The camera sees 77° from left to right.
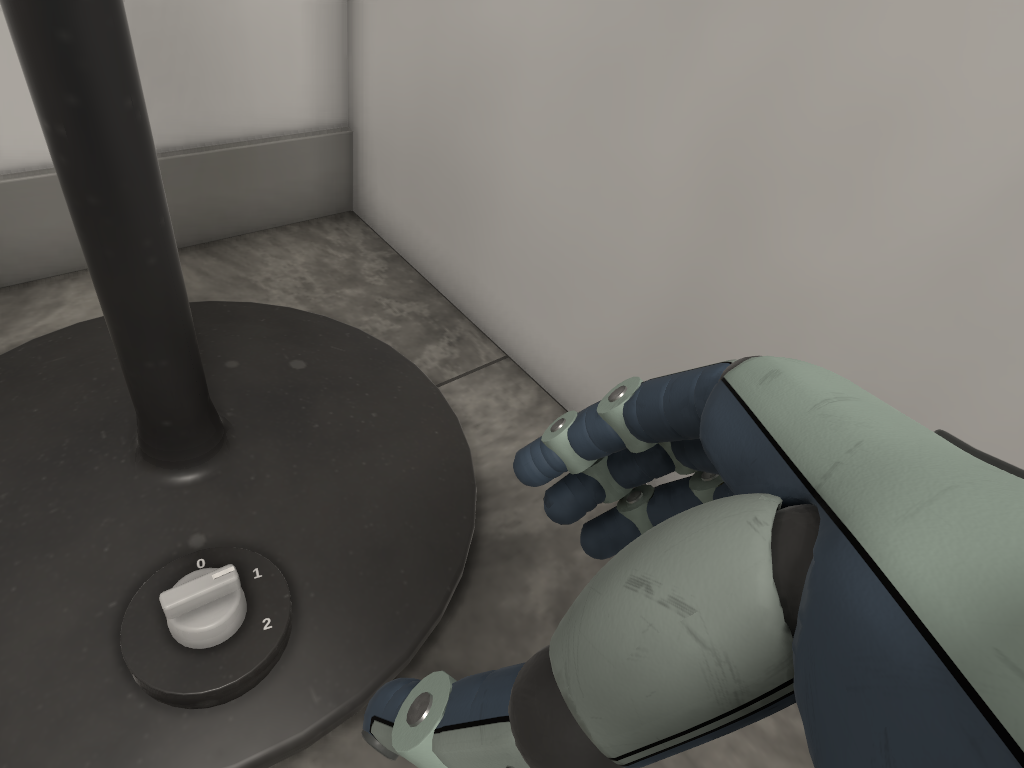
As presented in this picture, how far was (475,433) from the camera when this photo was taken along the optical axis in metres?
0.443

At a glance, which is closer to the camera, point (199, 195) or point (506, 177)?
point (506, 177)

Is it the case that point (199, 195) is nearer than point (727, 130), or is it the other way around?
point (727, 130)

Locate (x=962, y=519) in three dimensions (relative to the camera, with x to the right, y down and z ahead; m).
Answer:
(0.043, 0.013, 0.062)

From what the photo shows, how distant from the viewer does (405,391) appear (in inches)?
17.09

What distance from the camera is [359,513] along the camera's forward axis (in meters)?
0.351

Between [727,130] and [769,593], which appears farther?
[727,130]

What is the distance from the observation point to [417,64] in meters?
0.467

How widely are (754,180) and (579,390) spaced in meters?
0.195

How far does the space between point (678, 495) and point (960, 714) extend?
115 mm

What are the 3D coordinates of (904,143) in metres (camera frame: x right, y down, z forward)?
(0.153, -0.094, 0.250)

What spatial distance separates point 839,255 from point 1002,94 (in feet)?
0.261

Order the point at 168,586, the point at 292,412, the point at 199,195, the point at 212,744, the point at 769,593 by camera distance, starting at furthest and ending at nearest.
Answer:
1. the point at 199,195
2. the point at 292,412
3. the point at 168,586
4. the point at 212,744
5. the point at 769,593

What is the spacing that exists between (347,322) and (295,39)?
223mm

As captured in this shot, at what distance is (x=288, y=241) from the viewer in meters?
0.570

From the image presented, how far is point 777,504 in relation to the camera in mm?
79

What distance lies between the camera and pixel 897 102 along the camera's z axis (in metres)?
0.247

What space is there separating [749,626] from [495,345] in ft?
1.471

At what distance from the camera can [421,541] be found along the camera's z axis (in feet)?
1.160

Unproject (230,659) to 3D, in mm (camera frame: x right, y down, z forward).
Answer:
(-121, 119, 276)

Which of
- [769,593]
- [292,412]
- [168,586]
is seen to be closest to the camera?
[769,593]

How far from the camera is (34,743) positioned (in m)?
0.259

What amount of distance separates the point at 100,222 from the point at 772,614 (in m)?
0.261
